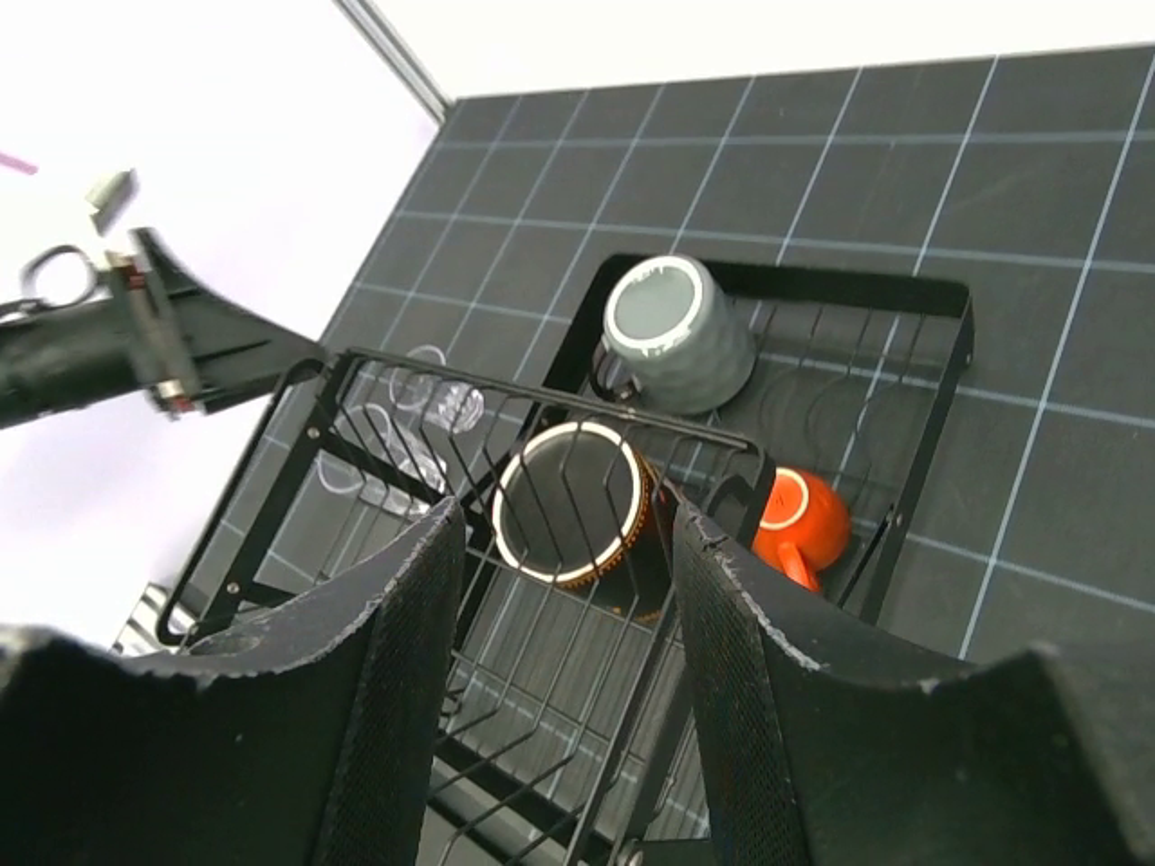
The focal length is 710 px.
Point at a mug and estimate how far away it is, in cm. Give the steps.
Location: (583, 513)
Edge pixels: (561, 589), (624, 443)
Size in pixels = √((624 - 561)² + (589 - 443)²) = 159 px
Physical size ≈ 9.2 cm
Depth = focal length · physical size / size in pixels = 710 · 9.2 / 159 = 41.1 cm
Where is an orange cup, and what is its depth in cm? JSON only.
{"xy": [803, 527], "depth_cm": 41.4}
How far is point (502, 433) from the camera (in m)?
0.66
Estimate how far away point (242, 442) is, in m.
0.88
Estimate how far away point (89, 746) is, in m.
0.04
